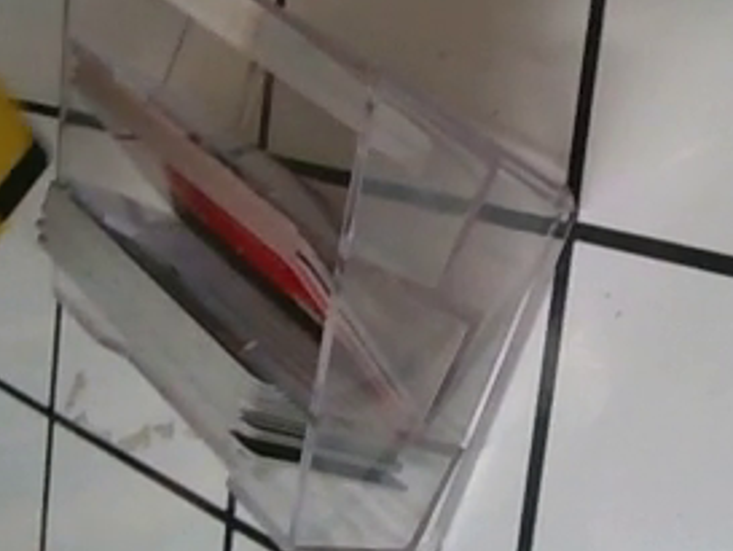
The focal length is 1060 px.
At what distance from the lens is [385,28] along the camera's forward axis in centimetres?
24.9

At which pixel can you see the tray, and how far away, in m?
(304,278), 0.199 m

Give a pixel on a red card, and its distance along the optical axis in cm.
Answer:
(251, 227), 20.8 cm

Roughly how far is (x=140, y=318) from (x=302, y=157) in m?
0.067

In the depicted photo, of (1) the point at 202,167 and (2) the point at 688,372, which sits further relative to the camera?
(1) the point at 202,167

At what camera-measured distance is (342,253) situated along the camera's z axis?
17.6 centimetres

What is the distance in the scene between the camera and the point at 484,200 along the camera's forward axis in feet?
0.638

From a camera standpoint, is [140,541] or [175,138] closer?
[175,138]

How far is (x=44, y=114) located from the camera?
1.211 feet

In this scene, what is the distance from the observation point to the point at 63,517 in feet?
1.216

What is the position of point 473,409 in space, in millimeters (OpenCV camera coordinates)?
(24, 29, 231)

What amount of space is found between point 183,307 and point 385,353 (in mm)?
45

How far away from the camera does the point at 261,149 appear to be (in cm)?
28.5

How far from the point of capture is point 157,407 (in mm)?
327

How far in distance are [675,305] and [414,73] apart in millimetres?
84

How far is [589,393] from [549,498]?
25 mm

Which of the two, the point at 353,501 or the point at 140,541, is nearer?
the point at 353,501

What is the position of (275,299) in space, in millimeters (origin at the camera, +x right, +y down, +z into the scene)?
(-17, 5, 212)

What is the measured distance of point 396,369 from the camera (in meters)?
0.199
